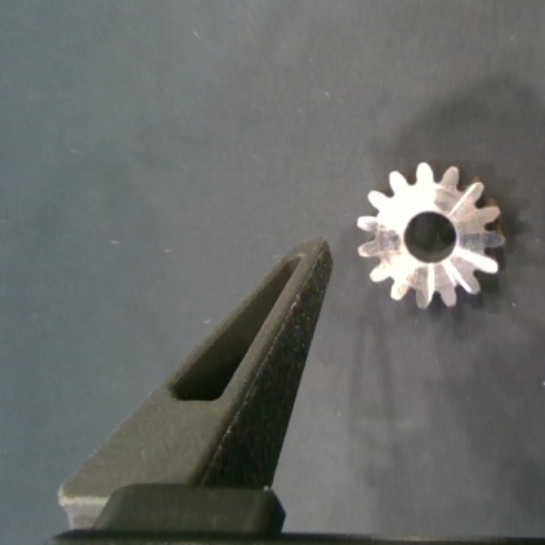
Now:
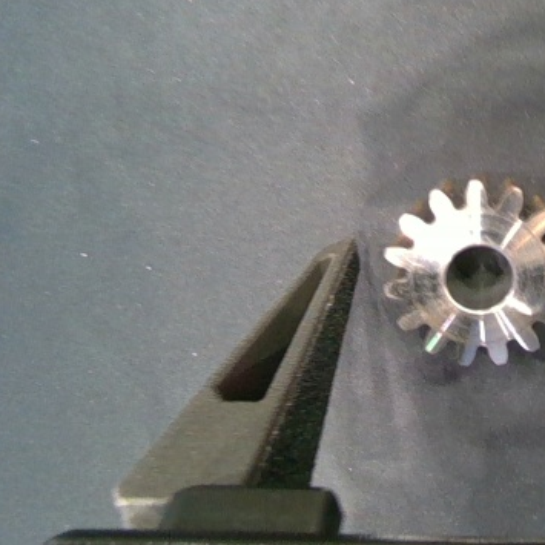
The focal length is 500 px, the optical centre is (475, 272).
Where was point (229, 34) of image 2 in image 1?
[229, 61]
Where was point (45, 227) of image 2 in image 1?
[81, 222]
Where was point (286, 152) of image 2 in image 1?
[277, 152]
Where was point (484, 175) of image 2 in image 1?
[434, 163]
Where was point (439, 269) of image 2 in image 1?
[399, 232]
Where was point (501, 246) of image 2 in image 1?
[447, 212]
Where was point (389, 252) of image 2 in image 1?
[360, 221]
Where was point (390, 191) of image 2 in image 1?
[361, 179]
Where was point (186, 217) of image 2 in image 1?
[197, 208]
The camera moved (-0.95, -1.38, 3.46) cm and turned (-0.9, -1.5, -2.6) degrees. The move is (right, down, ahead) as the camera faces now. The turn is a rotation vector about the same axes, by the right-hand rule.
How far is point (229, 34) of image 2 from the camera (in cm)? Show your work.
Match in image 1: (229, 61)
Lens distortion: small
Without the rotation = (229, 61) rotated by (0.9, 1.5, 2.6) degrees = (253, 44)
Shift in x = 253 - 229 = 24 px
Pixels from centre = 253 - 475 = -222 px
Depth = (focal length · move right - pixels from centre · move ahead) / shift = (500 · (-0.95) - (-222) · 3.46) / 24 = (-475 - (-768.12)) / 24 = 293.12 / 24 = 12.2 cm
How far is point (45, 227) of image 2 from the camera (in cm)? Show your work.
Match in image 1: (81, 222)
Lens distortion: too large to triangulate
Depth by eye ≈ 13.8 cm
